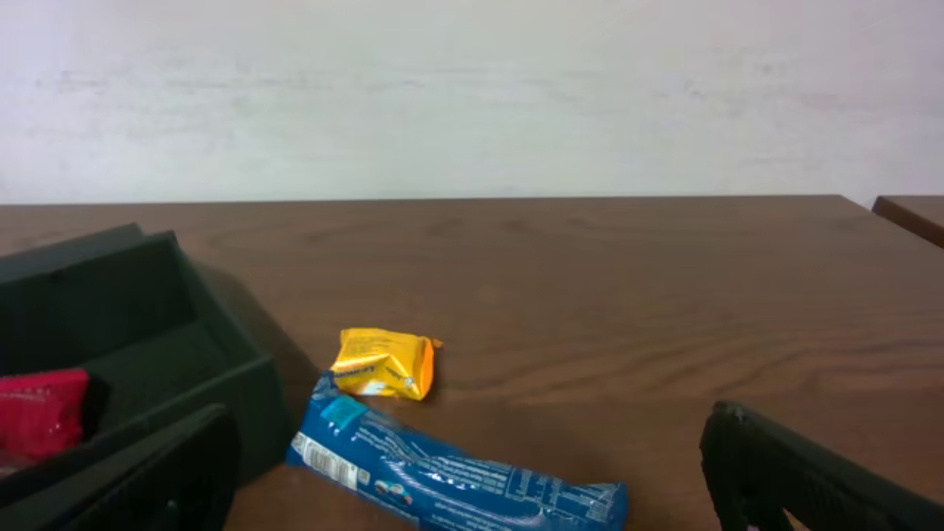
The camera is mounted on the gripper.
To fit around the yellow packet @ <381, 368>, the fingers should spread 0.041 metres.
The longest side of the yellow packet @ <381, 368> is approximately 0.062 metres.
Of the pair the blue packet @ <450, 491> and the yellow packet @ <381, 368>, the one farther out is the yellow packet.
